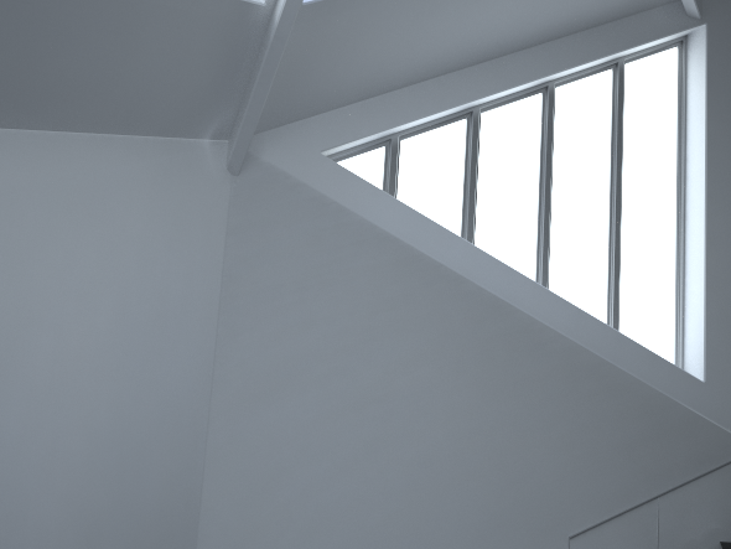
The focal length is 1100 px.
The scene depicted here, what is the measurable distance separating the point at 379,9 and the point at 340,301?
3.77m

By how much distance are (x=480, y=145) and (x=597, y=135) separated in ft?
7.06

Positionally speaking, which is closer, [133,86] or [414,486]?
[133,86]

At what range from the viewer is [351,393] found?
47.0 feet

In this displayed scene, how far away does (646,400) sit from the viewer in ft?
52.7

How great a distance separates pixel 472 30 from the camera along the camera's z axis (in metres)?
15.3

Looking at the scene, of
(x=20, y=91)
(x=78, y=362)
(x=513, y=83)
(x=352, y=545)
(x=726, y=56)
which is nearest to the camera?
(x=20, y=91)

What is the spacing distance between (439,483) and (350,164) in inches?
182

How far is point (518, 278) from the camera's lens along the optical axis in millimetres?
15606

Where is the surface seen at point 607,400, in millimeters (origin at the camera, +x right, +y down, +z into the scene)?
(3513, 1833, 15824)

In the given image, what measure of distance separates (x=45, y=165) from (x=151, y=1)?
6.41 ft

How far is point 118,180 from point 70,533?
12.5 feet

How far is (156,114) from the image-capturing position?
495 inches

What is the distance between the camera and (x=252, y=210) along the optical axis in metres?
14.2

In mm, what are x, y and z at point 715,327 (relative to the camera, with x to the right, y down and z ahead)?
(5391, 821, 16809)

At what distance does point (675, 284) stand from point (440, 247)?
449 centimetres

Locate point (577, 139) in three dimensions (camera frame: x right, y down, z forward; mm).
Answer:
(3326, -2111, 17196)

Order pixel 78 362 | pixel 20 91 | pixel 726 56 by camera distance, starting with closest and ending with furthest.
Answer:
pixel 20 91 → pixel 78 362 → pixel 726 56

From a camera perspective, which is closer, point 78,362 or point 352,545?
point 78,362

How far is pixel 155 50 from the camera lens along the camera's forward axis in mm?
11678

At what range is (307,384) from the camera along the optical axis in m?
14.1

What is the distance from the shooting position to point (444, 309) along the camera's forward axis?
15063mm

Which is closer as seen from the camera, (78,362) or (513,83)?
(78,362)
